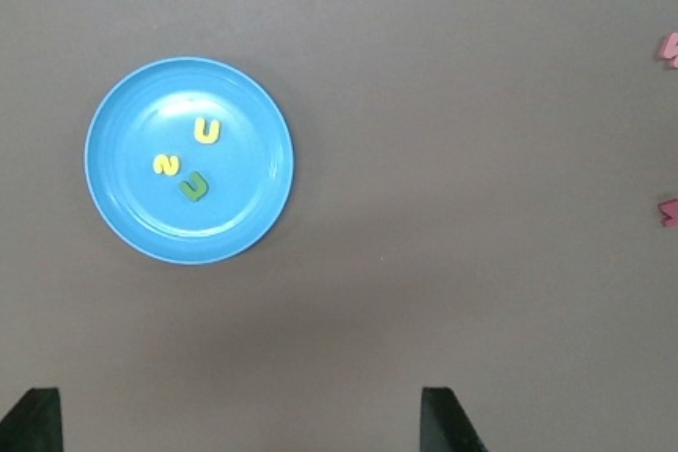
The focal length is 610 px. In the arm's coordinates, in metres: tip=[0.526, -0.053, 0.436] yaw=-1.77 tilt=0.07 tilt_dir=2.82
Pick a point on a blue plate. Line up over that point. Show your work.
Blue plate: at (187, 148)
Going straight down, the gripper lands at: (274, 166)
Offset right in the picture ≈ -0.084 m
Offset up in the picture ≈ 0.018 m
Picture right, in the arm's axes = (cos(yaw), sin(yaw)) = (cos(-1.77), sin(-1.77)) = (-0.198, -0.980)
Picture up, in the arm's axes = (-sin(yaw), cos(yaw)) = (0.980, -0.198)
Move = offset right * picture right + offset up * picture up = -0.084 * (-0.198, -0.980) + 0.018 * (0.980, -0.198) = (0.034, 0.079) m
New position = tip + move = (0.526, -0.053) + (0.034, 0.079) = (0.560, 0.026) m
Length of the move = sqrt(0.034^2 + 0.079^2) = 0.086 m
Lined up already (within 0.02 m)? 0.086 >= 0.02, so no
